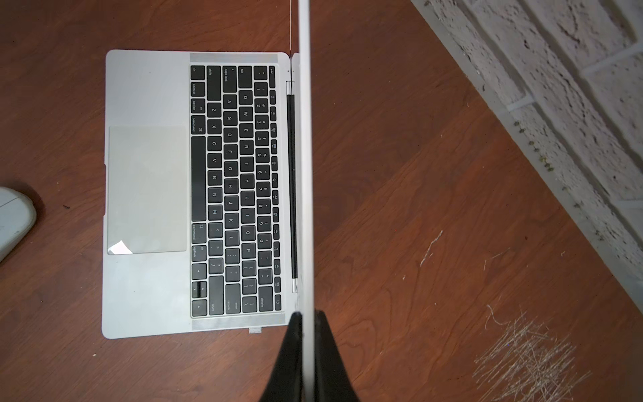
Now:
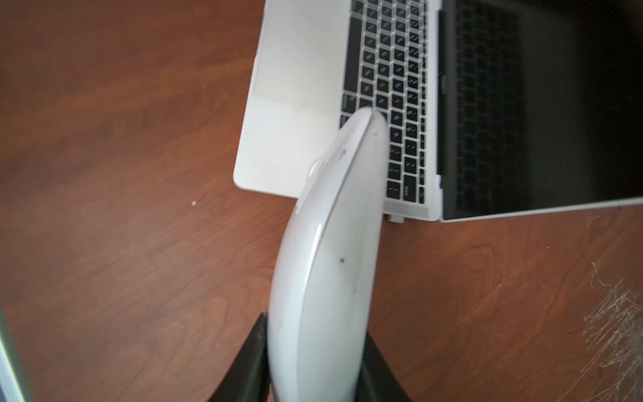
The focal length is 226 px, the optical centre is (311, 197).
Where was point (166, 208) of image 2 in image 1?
[75, 364]
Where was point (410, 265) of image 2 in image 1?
hidden
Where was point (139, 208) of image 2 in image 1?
[56, 370]
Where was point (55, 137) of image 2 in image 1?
out of view
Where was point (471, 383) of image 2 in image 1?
out of view
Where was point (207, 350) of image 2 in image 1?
out of view
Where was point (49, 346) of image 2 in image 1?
out of view
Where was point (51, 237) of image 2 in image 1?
out of view
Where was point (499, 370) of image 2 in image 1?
out of view
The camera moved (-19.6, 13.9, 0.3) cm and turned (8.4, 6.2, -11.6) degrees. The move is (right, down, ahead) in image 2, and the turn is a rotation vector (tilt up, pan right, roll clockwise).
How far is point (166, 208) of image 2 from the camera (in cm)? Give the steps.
Match in image 1: (75, 364)
Lens distortion: small, but non-square pixels can throw off triangulation
Depth ≈ 19.2 cm
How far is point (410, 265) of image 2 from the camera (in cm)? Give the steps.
Match in image 1: hidden, so can't triangulate
Depth ≈ 23.3 cm
